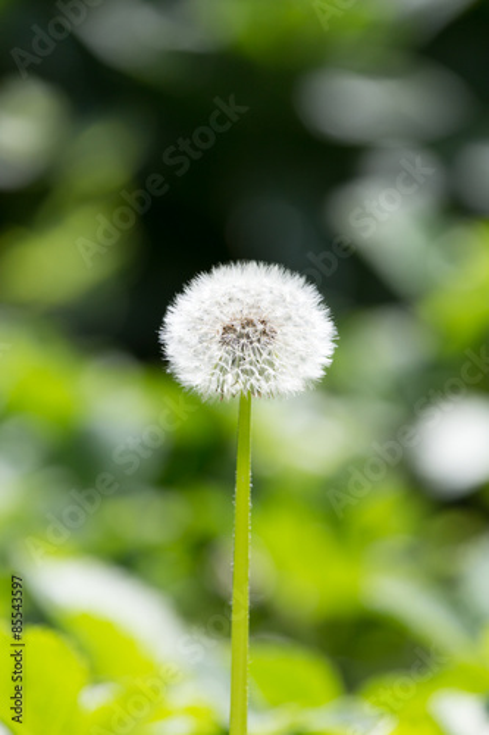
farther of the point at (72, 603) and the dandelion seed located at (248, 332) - The point at (72, 603).
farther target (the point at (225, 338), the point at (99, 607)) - The point at (99, 607).
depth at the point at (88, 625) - 55.4 centimeters.
